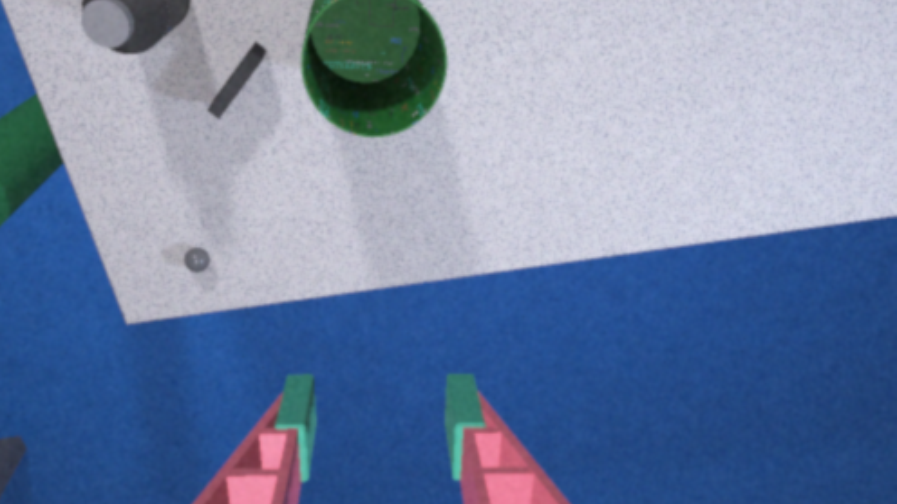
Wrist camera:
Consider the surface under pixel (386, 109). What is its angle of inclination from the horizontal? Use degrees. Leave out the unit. 90
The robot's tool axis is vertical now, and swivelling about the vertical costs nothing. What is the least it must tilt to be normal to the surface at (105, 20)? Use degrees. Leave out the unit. 0
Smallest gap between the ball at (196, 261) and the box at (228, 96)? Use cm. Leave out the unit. 14.6
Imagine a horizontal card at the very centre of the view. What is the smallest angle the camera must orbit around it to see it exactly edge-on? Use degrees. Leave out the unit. 61
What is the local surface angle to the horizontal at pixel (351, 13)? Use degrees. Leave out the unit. 0
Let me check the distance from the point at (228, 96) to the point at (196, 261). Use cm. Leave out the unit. 17.6
